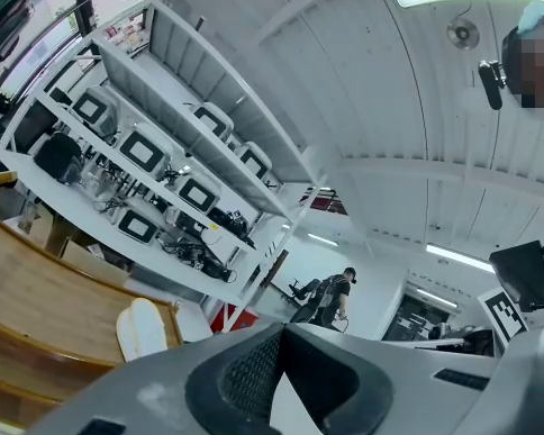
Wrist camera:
Between the surface at [359, 186] and the surface at [391, 219], what's the distance, in millimetres? The distance from the surface at [359, 186] to the surface at [391, 219] is 974 mm.
How far back from the lens is the surface at [332, 177], in millimetres? The scene depth at the surface at [332, 177] is 2539 mm.
Estimate how far from the lens the surface at [241, 242] is. Answer in millimetres. Relative to the camera, the surface at [241, 242] sits at a depth of 1198 mm.
How far back from the lens is the surface at [391, 219], in millimetres? The surface at [391, 219] is at a depth of 2861 mm.
